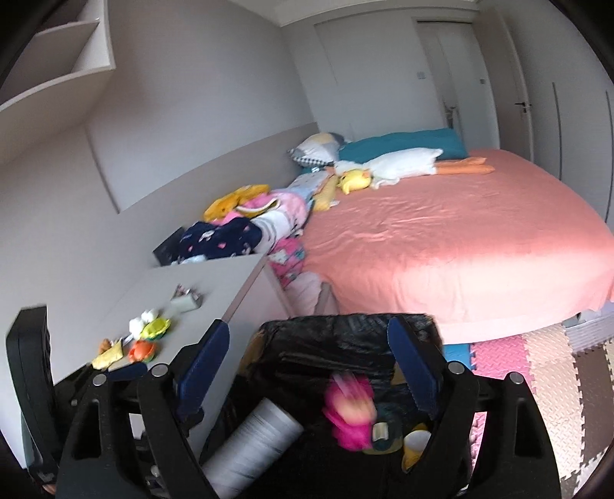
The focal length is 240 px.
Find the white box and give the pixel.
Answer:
[253,438]

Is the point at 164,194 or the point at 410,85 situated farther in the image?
the point at 410,85

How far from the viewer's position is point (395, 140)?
60.40 inches

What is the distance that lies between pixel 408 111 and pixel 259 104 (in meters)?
1.814

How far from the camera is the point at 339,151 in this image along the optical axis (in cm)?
178.2

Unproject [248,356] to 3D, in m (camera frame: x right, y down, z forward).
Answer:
(-0.109, 0.173, 0.388)

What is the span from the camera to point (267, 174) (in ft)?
4.684

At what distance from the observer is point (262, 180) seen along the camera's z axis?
1359 millimetres

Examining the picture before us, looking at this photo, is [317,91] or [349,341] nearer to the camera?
[349,341]

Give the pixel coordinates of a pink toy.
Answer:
(351, 415)

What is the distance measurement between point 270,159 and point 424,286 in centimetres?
124.8

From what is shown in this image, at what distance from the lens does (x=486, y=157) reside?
1.277m

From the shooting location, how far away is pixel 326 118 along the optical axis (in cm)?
244.0

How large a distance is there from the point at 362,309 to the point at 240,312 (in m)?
0.557

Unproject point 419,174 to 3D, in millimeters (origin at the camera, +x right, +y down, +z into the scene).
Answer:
(699, -541, 1306)

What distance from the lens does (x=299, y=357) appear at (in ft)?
1.411

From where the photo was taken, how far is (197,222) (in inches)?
31.50

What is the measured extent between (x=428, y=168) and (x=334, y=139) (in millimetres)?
897

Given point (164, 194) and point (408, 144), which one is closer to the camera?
point (164, 194)
